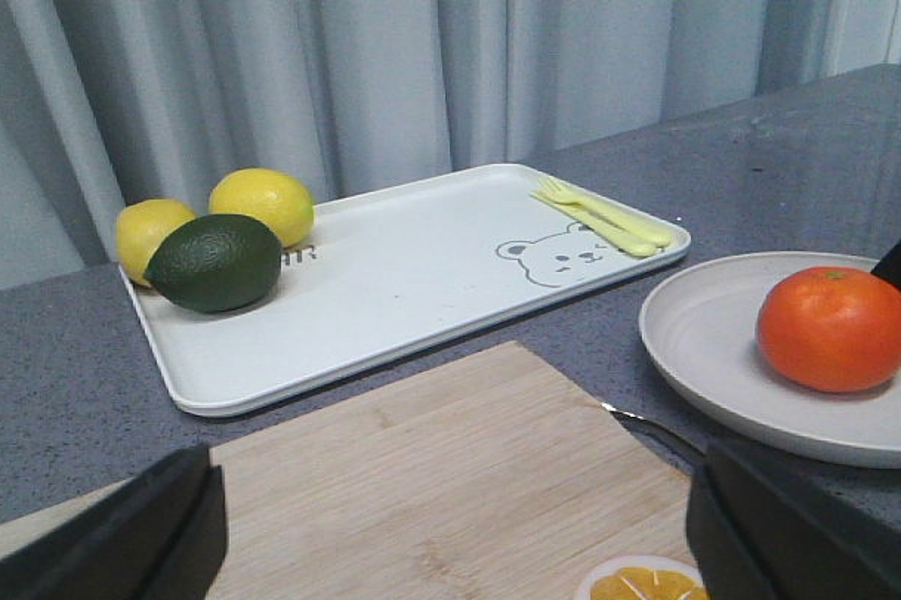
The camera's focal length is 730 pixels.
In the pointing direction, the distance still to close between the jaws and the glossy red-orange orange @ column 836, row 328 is 24 cm.
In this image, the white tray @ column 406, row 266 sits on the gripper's left.
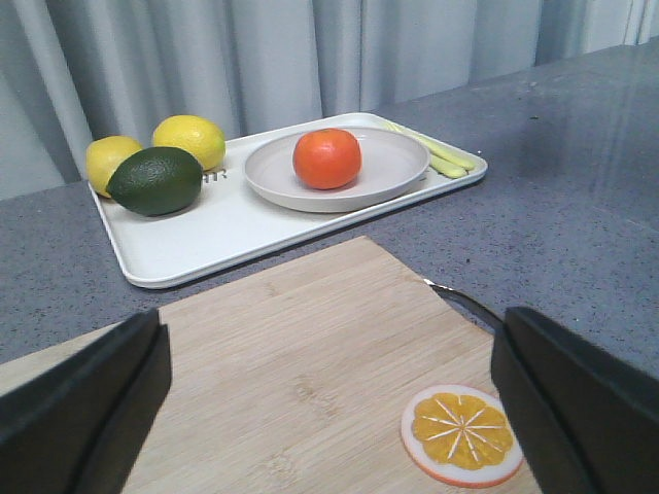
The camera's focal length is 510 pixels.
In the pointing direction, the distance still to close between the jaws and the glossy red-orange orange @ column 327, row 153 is 38 cm.
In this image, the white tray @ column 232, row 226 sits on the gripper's left.
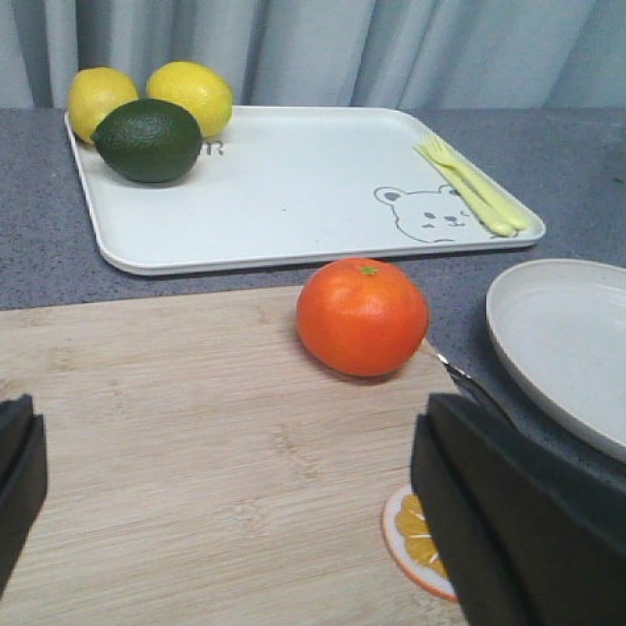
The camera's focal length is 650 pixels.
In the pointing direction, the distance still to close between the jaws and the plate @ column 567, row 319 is 33 cm.
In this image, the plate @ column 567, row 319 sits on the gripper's right.
